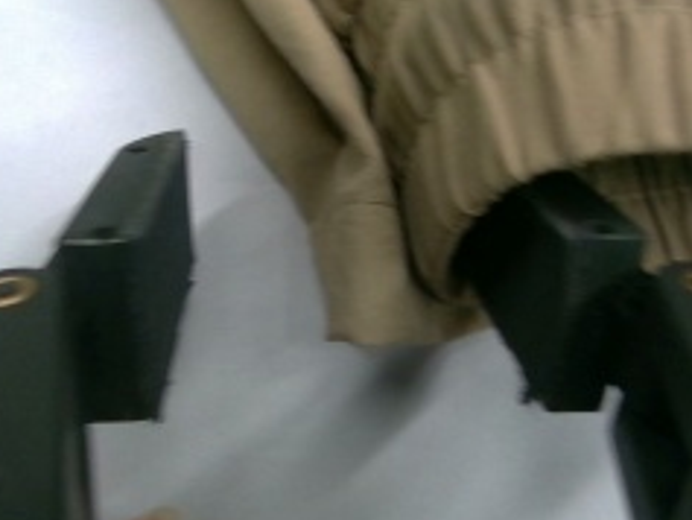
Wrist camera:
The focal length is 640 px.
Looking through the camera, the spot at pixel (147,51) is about 11.8 centimetres away.
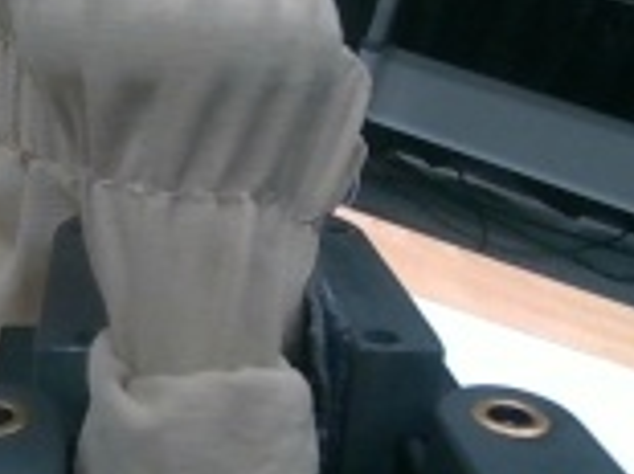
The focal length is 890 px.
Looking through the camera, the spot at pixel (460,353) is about 38.7 centimetres away.
